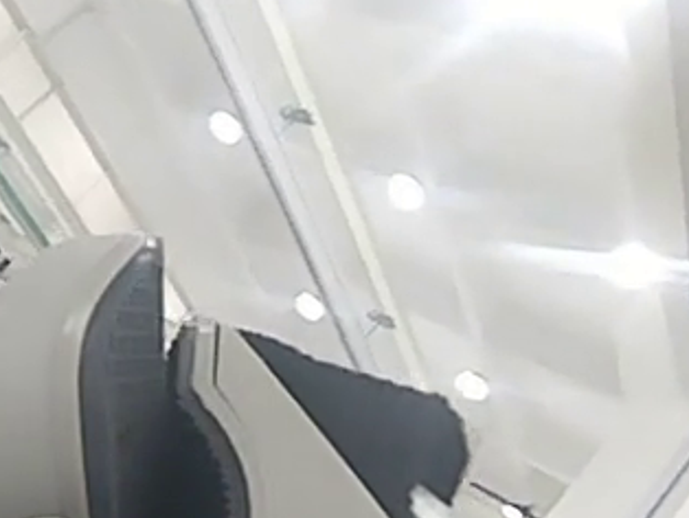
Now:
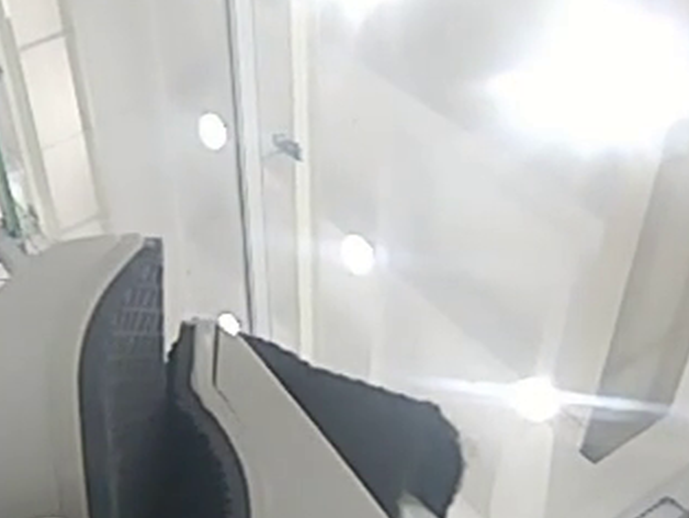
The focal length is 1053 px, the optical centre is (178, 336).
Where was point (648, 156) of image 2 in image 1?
out of view
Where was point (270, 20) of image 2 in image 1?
[239, 2]
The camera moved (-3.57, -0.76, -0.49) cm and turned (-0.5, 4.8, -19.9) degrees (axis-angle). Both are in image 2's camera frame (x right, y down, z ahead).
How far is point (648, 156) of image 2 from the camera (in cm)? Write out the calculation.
Same point in image 1: out of view, so can't triangulate
Depth ≈ 425.1 cm
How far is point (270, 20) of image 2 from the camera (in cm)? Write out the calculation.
Same point in image 1: (239, 2)
Lens distortion: small
With the camera's turn undone = (239, 2) rotated by (0.5, -4.8, 19.9) degrees = (264, 20)
Parallax in x = 264 - 270 = -6 px, too small to triangulate
Depth ≈ 528.8 cm
